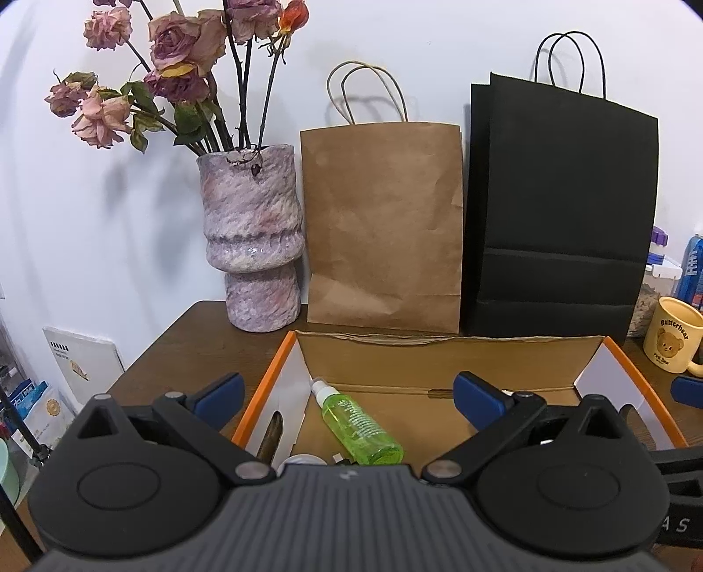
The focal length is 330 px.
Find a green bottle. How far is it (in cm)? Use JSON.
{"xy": [360, 434], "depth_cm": 23.0}
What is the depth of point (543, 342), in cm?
27.6
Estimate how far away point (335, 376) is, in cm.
32.2
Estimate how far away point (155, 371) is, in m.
0.352
